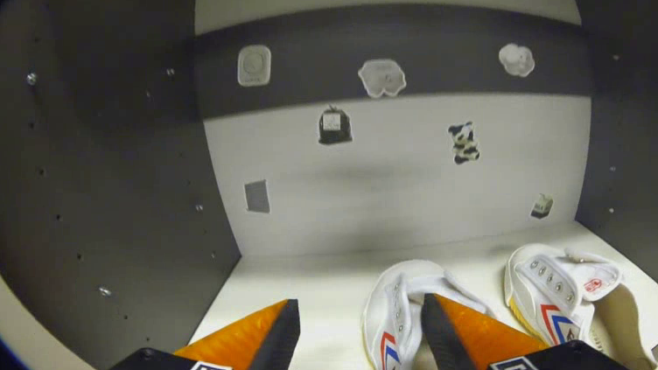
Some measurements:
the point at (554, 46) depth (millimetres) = 220
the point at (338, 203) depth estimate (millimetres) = 337
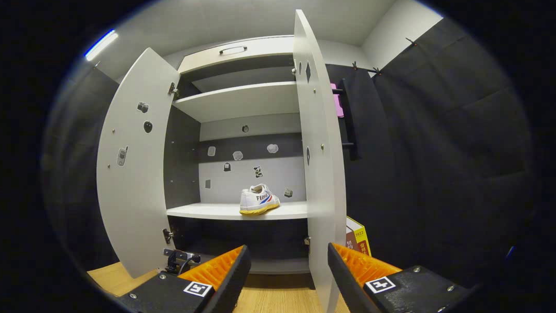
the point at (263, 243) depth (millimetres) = 595
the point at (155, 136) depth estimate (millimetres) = 438
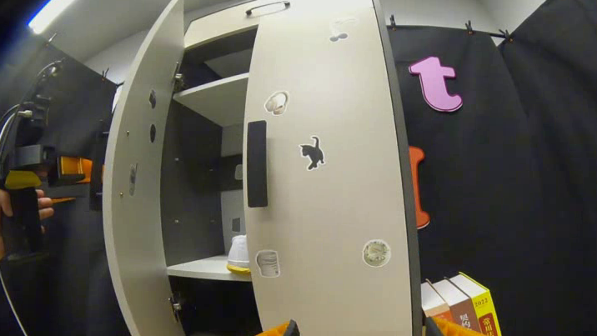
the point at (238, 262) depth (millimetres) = 468
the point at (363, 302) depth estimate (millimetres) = 355
